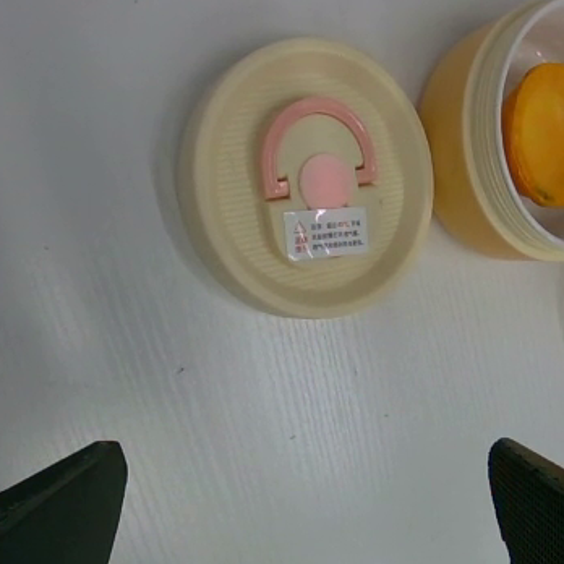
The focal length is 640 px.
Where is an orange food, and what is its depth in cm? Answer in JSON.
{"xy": [553, 127], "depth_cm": 29.3}
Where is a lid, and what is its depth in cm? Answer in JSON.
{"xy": [305, 180], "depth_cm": 26.3}
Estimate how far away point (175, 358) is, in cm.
26.6
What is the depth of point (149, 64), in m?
0.25
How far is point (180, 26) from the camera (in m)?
0.25
